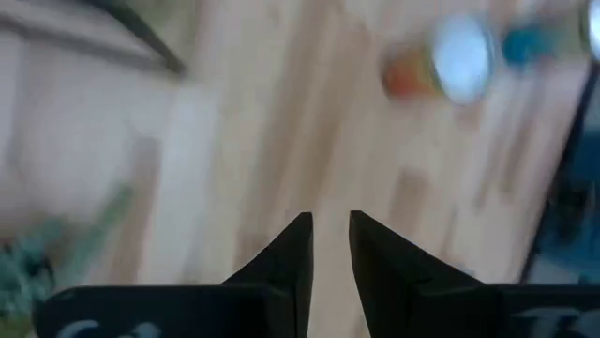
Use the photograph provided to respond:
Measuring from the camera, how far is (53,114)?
287 millimetres

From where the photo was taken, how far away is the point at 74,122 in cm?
29.2

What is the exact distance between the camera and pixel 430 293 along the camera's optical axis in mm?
53

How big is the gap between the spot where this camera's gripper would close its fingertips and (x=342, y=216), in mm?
261

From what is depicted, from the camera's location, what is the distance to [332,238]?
14.44 inches

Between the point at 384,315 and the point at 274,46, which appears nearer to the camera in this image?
the point at 384,315

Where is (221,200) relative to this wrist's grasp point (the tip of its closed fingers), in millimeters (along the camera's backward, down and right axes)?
(-223, 12, -99)

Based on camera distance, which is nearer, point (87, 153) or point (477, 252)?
point (87, 153)

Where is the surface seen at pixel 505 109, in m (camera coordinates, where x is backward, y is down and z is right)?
(-0.395, -0.082, 0.266)

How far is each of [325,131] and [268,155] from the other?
70mm

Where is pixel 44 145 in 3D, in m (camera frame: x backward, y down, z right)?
(-0.289, -0.025, -0.249)

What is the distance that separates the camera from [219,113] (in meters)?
0.320

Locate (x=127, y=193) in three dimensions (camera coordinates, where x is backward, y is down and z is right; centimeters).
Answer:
(-31.1, 2.2, -18.0)

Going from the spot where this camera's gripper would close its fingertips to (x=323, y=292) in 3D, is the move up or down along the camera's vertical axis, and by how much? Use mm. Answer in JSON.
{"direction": "down", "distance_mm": 129}

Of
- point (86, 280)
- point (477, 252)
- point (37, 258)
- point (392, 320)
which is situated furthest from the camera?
point (477, 252)

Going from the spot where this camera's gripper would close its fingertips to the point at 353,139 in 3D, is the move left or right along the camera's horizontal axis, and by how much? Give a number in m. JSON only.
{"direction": "right", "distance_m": 0.050}

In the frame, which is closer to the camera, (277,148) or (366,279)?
(366,279)

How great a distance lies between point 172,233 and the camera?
0.326m

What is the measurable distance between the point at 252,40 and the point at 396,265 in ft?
1.001

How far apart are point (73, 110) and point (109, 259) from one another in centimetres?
15.4

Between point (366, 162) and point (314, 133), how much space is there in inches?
2.85

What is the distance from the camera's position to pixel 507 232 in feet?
1.383

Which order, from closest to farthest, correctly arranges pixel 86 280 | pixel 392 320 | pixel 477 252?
pixel 392 320
pixel 86 280
pixel 477 252

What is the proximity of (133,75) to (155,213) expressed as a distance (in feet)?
0.463

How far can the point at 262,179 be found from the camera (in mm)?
339

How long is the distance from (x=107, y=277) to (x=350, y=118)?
315 mm

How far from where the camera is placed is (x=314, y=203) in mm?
356
